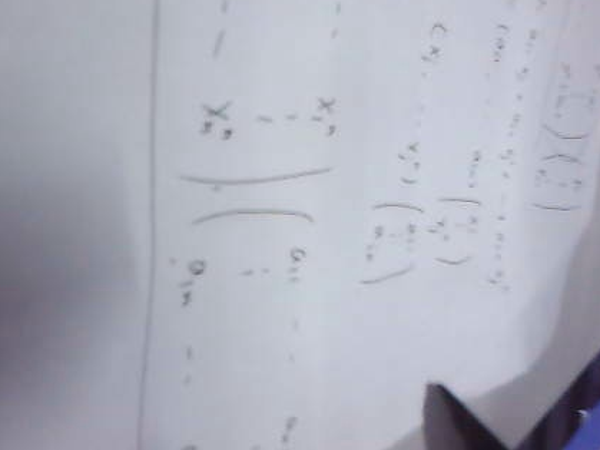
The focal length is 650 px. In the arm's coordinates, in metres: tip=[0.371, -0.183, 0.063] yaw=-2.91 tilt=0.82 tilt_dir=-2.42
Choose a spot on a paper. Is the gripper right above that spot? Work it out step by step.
Paper: pixel (298, 36)
Where the gripper would land: (60, 316)
Gap right in the image ≈ 0.058 m
Gap up in the image ≈ 0.052 m
Image right, in the arm's axes = (cos(yaw), sin(yaw)) = (cos(-2.91), sin(-2.91)) = (-0.973, -0.230)
Image up, in the arm's axes = (-sin(yaw), cos(yaw)) = (0.230, -0.973)
Move = gap right × image right + gap up × image up = 0.058 × (-0.973, -0.230) + 0.052 × (0.230, -0.973) = (-0.044, -0.064) m
Goal = tip + move = (0.371, -0.183) + (-0.044, -0.064) = (0.327, -0.247) m
Length of the move = √((-0.044)² + (-0.064)²) = 0.078 m
Lined up (within 0.02 m)? 0.078 ≥ 0.02, so no
